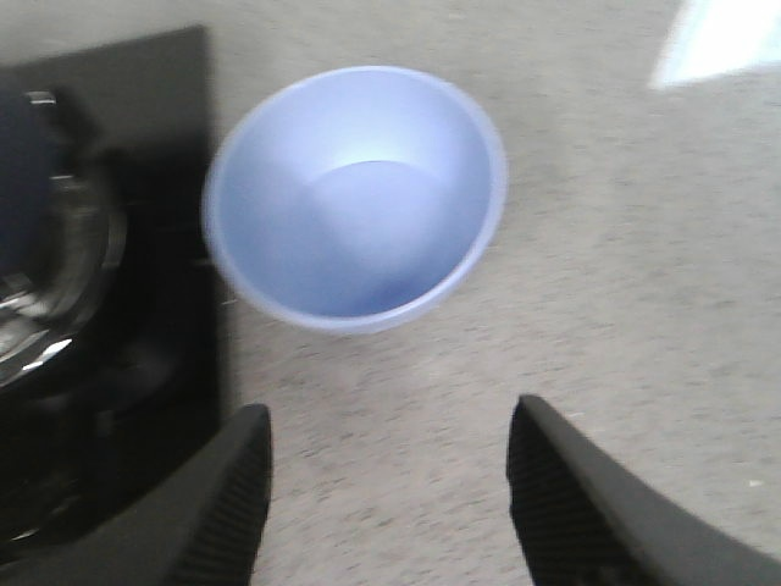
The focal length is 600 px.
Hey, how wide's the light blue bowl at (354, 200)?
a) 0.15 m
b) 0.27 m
a)
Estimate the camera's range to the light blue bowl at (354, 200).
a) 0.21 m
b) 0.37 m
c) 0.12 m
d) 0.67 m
b)
